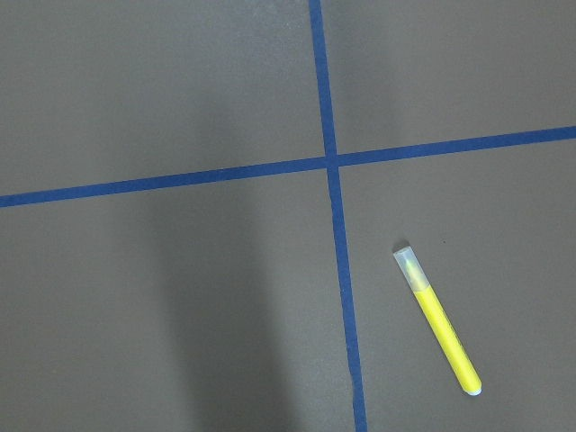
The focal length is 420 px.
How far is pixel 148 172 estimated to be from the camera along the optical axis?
0.360m

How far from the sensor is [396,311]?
1.168 feet

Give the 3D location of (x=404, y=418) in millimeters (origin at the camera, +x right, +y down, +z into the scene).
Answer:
(101, 177, 360)

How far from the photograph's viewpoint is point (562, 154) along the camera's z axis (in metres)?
0.343

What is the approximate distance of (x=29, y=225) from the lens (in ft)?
1.207

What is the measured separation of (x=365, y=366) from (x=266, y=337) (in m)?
0.089

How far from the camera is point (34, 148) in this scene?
0.364 metres

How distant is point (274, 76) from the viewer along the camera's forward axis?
35.1cm

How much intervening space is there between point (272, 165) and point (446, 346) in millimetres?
212

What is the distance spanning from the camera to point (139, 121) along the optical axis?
0.359 meters

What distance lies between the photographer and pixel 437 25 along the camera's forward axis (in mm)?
343

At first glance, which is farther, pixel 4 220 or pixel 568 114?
pixel 4 220

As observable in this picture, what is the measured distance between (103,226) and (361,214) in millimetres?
225

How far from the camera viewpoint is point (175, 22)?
35.3 cm

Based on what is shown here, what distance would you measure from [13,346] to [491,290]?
42.6 centimetres

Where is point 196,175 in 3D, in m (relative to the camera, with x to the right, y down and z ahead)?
(-0.079, -0.034, 0.359)

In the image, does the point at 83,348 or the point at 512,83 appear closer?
the point at 512,83

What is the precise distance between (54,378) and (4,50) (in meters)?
0.294

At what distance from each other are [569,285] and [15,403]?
19.62 inches

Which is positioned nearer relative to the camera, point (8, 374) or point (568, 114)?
point (568, 114)

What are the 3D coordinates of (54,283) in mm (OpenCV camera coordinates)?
(-208, 61, 369)
